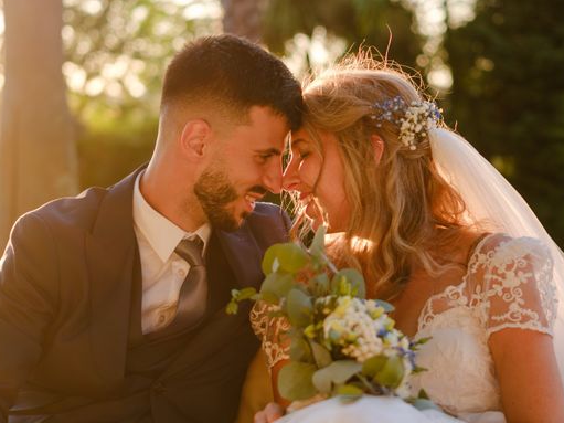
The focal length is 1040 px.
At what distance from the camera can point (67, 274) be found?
3.23m

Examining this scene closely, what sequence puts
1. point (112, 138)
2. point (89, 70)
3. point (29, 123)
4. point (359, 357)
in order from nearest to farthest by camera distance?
point (359, 357), point (29, 123), point (112, 138), point (89, 70)

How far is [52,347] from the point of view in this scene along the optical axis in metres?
3.23

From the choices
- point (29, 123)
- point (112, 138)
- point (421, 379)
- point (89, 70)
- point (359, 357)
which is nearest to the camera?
point (359, 357)

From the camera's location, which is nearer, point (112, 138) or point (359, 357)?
point (359, 357)

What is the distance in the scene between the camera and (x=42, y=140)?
611 cm

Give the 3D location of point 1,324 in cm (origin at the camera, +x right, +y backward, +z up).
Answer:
(-83, -312, -33)

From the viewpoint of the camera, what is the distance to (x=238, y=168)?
336 centimetres

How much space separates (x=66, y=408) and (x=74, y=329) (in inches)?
10.1

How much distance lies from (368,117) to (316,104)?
18 cm

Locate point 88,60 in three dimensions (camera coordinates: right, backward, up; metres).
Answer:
(-5.19, -28.29, 4.07)

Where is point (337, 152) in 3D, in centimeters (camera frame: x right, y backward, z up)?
(18, -332, 19)

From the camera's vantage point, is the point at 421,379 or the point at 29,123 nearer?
the point at 421,379

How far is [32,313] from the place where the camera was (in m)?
3.18

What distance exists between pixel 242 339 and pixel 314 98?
2.70 ft

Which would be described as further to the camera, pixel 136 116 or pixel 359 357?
pixel 136 116

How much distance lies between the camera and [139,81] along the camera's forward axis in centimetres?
2902

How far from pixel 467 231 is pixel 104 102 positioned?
26113 millimetres

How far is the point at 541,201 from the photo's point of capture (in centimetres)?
1769

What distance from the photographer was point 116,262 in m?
3.27

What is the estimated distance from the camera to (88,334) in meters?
3.21

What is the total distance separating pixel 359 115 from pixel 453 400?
0.93 meters

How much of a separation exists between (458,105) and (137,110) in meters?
12.2
